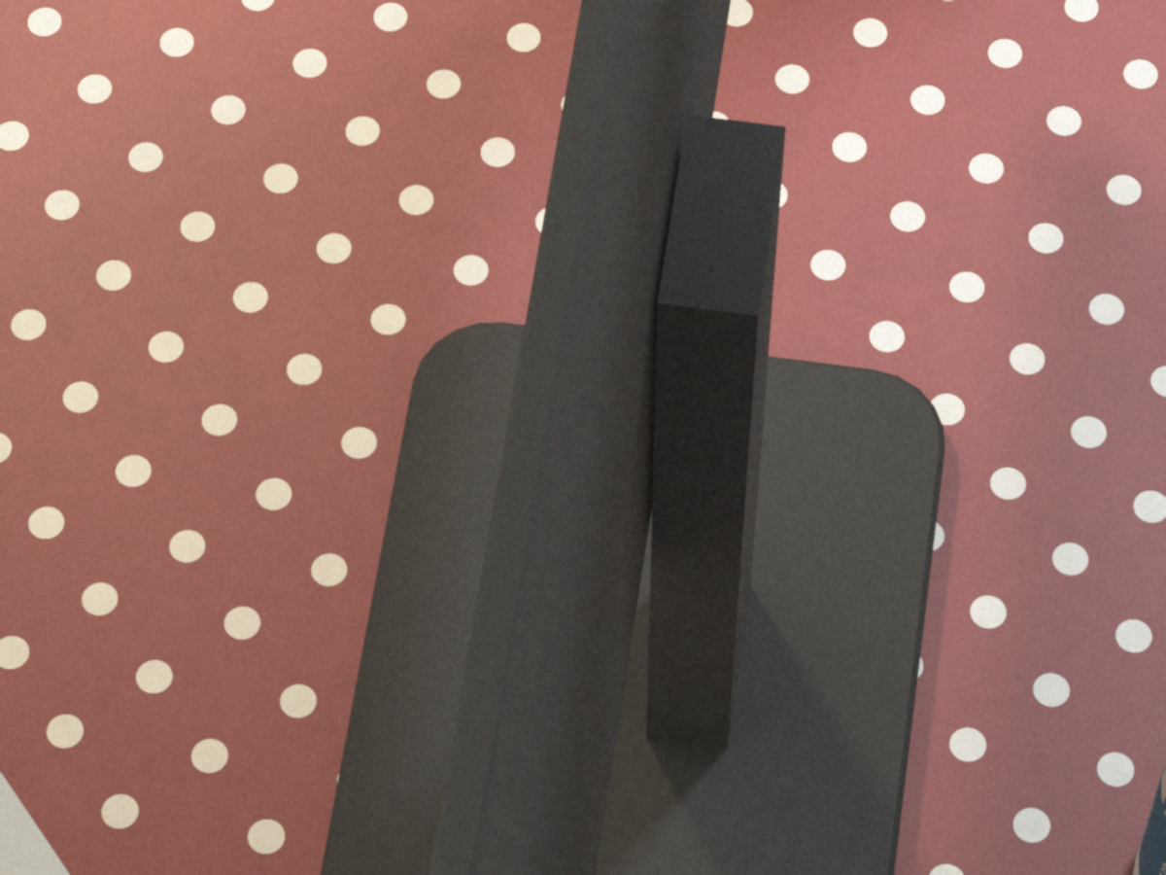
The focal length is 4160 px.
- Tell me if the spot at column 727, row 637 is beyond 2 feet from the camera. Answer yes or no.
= Yes
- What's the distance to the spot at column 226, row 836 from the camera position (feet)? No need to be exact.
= 4
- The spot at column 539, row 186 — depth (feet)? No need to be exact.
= 4
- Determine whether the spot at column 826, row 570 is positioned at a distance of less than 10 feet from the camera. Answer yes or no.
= Yes
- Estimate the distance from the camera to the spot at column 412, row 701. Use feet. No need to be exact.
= 4
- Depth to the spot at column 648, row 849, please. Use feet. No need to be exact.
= 4
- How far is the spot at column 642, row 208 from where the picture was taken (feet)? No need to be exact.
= 3
